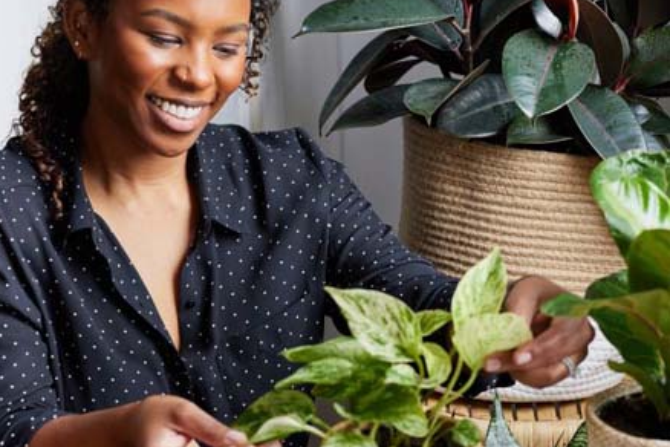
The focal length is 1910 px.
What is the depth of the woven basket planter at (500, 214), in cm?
212.8
